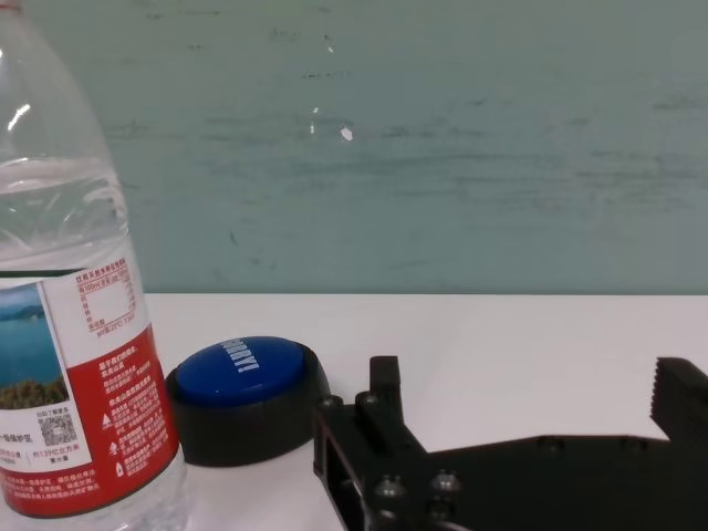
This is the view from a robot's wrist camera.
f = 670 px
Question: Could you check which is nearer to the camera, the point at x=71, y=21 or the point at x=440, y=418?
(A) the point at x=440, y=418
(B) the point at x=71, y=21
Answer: (A)

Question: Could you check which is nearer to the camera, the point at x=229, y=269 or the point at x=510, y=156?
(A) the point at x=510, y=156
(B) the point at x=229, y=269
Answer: (A)

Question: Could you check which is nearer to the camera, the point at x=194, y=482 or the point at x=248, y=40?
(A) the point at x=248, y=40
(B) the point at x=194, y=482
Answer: (B)

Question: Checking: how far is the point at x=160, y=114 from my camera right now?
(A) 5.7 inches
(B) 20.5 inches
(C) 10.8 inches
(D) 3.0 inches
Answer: (B)

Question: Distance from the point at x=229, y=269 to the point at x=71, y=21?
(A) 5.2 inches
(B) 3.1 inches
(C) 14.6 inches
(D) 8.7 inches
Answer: (D)

